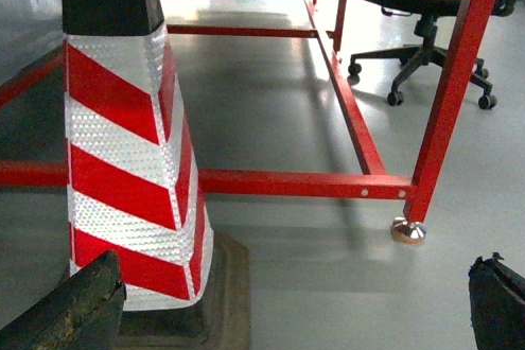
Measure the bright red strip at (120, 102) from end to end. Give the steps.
True span ≈ 12.1 cm
Edge pixels: (66, 68), (155, 124)
Apparent span = sqrt((155 - 66)^2 + (124 - 68)^2) = 105 px
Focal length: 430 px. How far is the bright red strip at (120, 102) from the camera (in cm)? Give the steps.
Distance from the camera = focal length * true span / apparent span = 430 * 12.1 / 105 = 49.6 cm
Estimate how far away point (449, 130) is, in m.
0.812
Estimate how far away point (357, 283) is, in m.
0.835
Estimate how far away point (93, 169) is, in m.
0.551
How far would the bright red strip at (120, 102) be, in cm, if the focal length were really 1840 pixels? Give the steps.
Distance from the camera = focal length * true span / apparent span = 1840 * 12.1 / 105 = 212.0 cm
